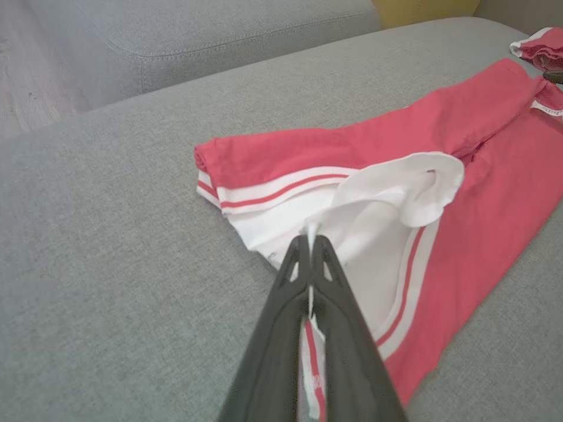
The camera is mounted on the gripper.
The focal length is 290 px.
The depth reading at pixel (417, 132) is 22.9 cm.
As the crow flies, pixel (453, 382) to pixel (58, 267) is 23.0 cm.
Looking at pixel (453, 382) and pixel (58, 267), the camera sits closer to pixel (453, 382).
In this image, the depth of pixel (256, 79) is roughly 29.6 cm.
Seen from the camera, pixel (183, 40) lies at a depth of 41.9 cm.
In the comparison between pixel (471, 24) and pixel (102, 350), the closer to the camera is pixel (102, 350).
